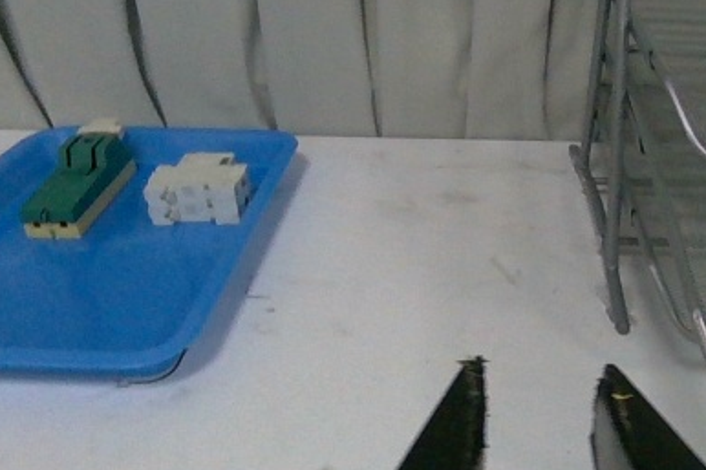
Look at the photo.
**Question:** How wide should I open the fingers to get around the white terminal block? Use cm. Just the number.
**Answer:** 8.2

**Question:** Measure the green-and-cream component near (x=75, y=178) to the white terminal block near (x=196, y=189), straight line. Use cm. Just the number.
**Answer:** 11.6

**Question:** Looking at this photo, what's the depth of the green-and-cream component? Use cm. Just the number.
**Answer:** 61.7

